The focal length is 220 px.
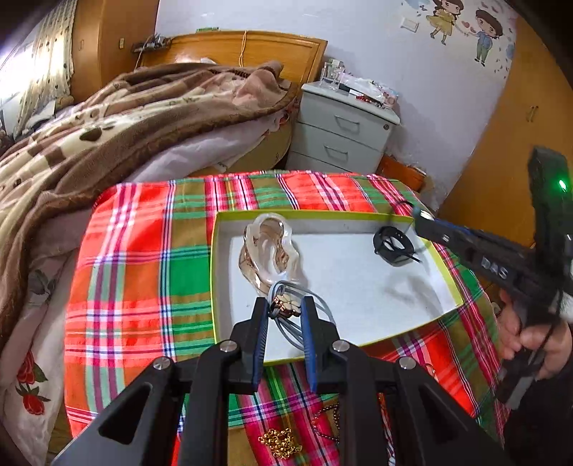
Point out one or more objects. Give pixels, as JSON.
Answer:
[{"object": "grey hair tie", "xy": [286, 304]}]

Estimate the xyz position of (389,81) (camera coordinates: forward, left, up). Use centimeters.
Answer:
(86.6, -59.7, 92.7)

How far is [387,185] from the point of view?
1.303 ft

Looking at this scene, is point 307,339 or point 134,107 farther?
point 134,107

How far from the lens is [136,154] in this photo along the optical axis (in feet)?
1.118

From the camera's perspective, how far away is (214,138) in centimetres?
46.8

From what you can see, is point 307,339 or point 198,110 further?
point 198,110

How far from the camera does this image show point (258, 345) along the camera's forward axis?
0.257 feet

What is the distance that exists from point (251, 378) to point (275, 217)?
7.08 inches

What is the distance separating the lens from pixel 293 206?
0.917 feet

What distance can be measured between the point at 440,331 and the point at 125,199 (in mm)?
444

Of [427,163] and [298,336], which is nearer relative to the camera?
[298,336]

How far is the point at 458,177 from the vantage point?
40.85 inches

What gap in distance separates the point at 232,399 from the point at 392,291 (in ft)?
0.668

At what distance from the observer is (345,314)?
204mm

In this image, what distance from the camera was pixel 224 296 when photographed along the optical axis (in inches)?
7.50

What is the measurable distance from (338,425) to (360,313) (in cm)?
11.3

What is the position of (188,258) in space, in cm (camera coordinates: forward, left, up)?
(21.3, 9.8, -1.2)
